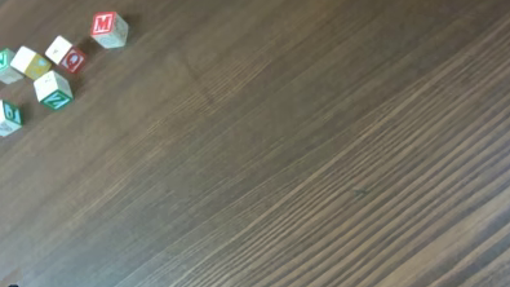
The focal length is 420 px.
Operator: Not the length, the width: how wide is the numbered block seen at column 110, row 27 (cm)?
Robot: That'd be about 4.2cm.
Operator: Let me know the depth of the numbered block seen at column 110, row 27. Measure in cm.
Robot: I'd say 49.5cm.
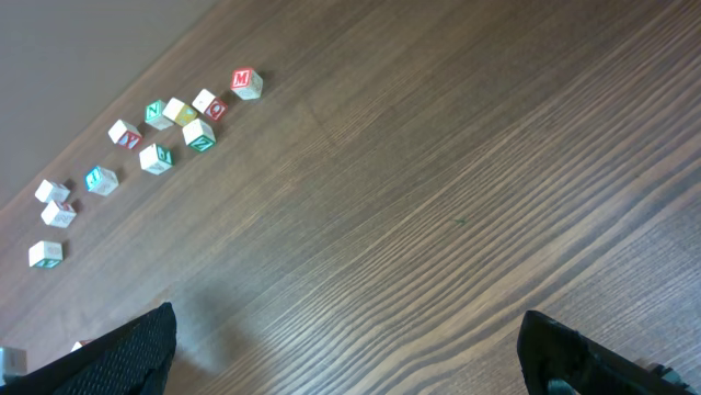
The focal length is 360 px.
Operator: Let me know the depth of the numbered block seen at column 246, row 81. Measure in cm.
Robot: I'd say 48.4cm.
